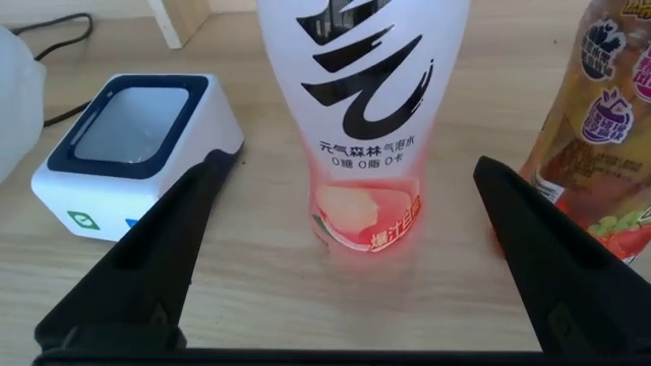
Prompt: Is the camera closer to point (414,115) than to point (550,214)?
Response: no

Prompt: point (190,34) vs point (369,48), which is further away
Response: point (190,34)

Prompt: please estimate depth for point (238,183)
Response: 24.4 cm

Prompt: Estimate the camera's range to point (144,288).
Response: 7.3 cm

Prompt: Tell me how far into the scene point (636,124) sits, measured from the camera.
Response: 10.5 cm

